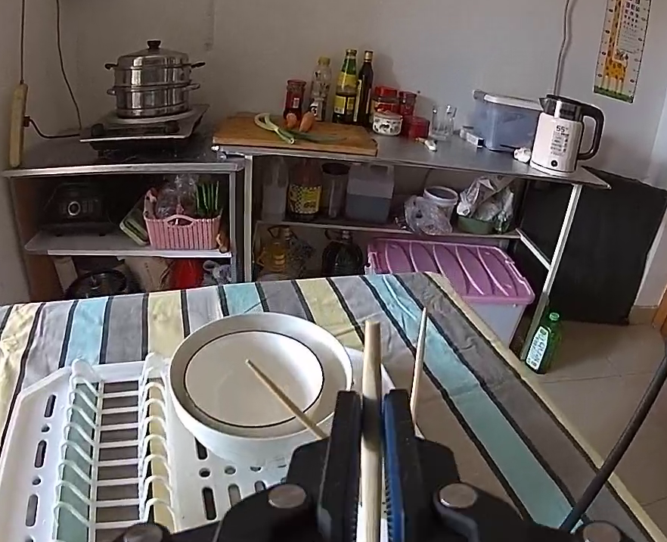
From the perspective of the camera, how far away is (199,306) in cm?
57.0

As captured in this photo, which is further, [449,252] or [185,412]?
[449,252]

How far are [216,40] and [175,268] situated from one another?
2.603 ft

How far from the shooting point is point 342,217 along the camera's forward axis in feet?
5.311

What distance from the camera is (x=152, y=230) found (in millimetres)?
1237

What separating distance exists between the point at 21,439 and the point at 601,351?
6.399 ft

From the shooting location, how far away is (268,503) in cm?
7.7

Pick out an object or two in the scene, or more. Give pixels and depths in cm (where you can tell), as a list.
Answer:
- purple-lidded box (451, 269)
- pale wooden chopstick (371, 357): 13.9 cm
- steamer pot (154, 82): 117.3 cm
- white bowl (255, 384): 40.0 cm
- white dish rack (74, 490): 30.7 cm
- kettle (561, 134): 121.0 cm

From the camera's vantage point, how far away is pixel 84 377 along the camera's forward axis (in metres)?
0.421

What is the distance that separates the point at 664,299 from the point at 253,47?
2085 millimetres

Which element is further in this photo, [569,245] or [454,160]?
[569,245]

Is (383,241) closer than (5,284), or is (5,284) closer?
(5,284)

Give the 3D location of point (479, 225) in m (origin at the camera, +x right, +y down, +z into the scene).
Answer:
(0.528, -0.169, 1.635)

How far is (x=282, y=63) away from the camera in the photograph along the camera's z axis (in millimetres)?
1473

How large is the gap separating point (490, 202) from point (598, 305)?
29.49 inches

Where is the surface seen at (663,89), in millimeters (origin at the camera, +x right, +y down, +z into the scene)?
(1447, -827, 1572)

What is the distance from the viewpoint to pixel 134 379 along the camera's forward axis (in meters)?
0.442

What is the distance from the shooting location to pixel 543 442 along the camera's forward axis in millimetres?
414
